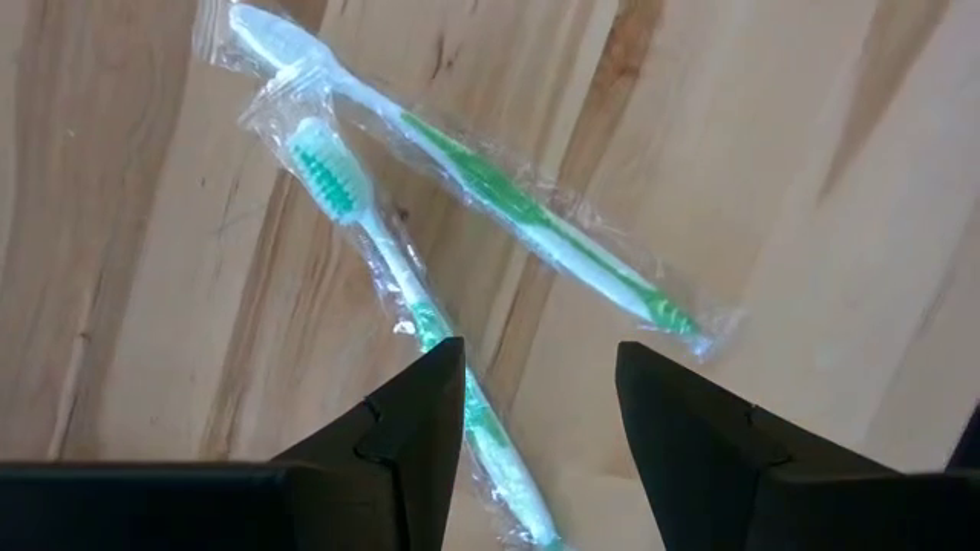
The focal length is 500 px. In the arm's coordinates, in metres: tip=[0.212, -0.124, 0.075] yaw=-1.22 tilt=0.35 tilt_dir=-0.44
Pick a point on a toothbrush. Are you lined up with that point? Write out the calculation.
Toothbrush: pixel (334, 178)
Spot straight below the gripper: (472, 313)
Offset right in the picture ≈ -0.046 m
Offset up in the picture ≈ 0.047 m
Picture right, in the arm's axes = (cos(yaw), sin(yaw)) = (cos(-1.22), sin(-1.22)) = (0.344, -0.939)
Picture up, in the arm's axes = (-sin(yaw), cos(yaw)) = (0.939, 0.344)
Move = offset right * picture right + offset up * picture up = -0.046 * (0.344, -0.939) + 0.047 * (0.939, 0.344) = (0.028, 0.059) m
Goal = tip + move = (0.212, -0.124) + (0.028, 0.059) = (0.240, -0.065) m
Length of the move = sqrt(0.028^2 + 0.059^2) = 0.065 m
Lined up (within 0.02 m)? 0.065 >= 0.02, so no
